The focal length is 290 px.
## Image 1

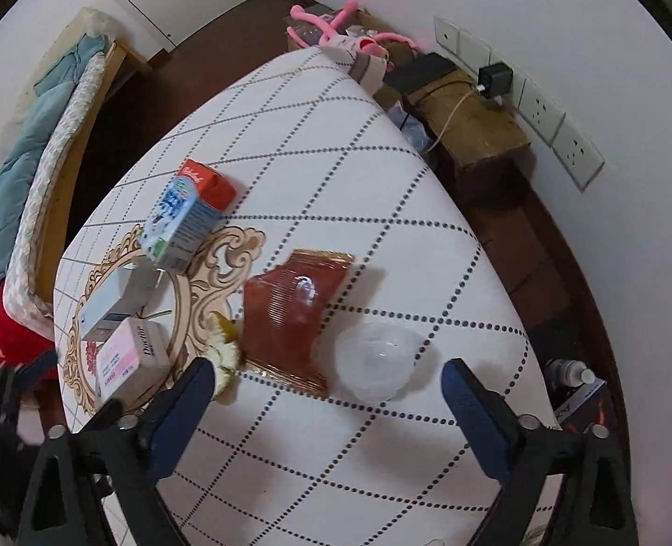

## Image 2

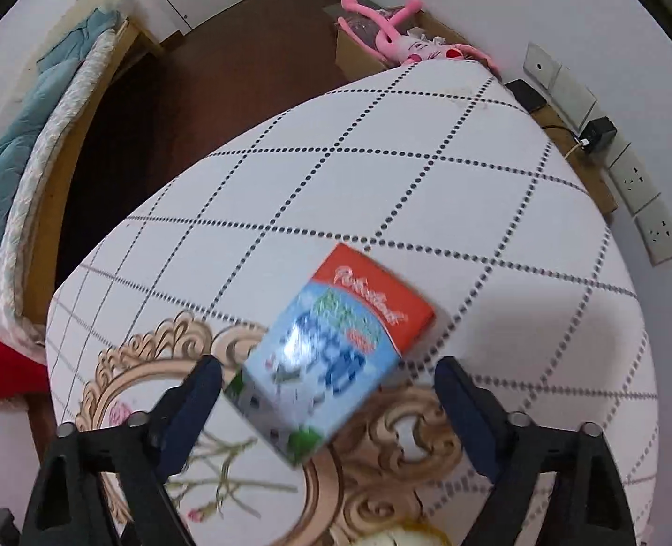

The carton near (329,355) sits 4.1 in from the camera.
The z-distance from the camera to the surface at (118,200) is 36.2 in.
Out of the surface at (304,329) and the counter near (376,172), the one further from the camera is the counter near (376,172).
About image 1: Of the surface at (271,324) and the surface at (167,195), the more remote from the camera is the surface at (167,195).
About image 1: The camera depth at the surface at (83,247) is 12.1 in.
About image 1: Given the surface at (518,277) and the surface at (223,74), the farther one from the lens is the surface at (223,74).
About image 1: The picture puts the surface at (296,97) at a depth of 9.0 in.
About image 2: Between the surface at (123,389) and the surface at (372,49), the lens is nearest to the surface at (123,389).
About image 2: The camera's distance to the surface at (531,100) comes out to 14.3 in.
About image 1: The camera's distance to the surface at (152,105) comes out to 48.1 in.
